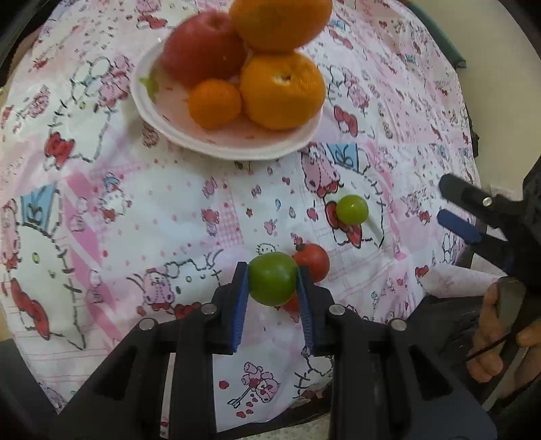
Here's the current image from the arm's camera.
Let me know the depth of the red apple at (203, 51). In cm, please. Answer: 12.2 cm
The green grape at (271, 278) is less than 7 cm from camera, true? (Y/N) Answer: N
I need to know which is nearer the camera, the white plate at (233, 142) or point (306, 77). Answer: point (306, 77)
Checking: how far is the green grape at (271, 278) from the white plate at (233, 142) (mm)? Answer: 122 mm
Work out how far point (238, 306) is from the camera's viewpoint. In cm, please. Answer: 8.3 cm
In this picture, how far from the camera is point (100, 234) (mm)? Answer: 116 mm
